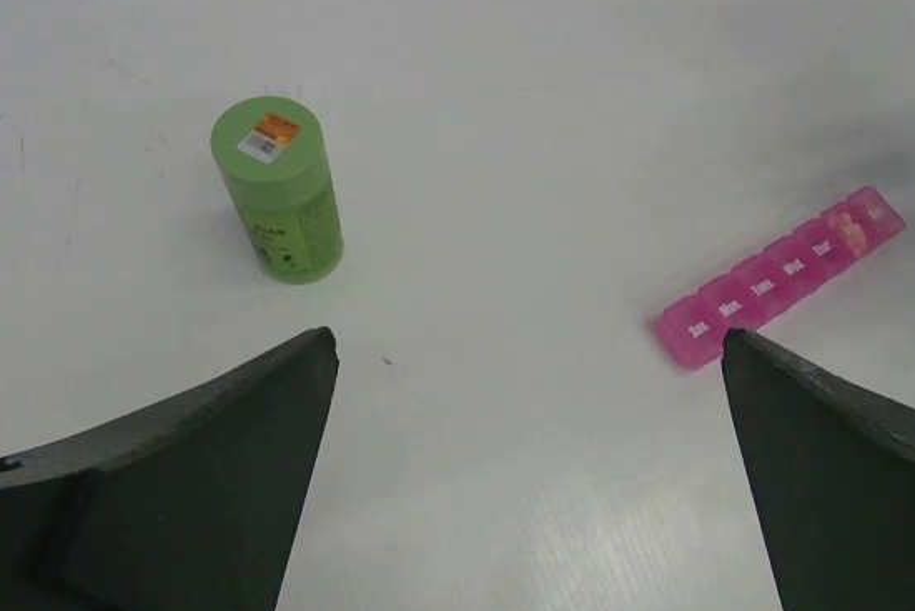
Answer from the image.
What's the grasp width for the bottle seen at x=267, y=142 in centimeters? Don't use digits.

five centimetres

please estimate depth for the bottle seen at x=267, y=142
Use centimeters. Don't use digits.

twenty-nine centimetres

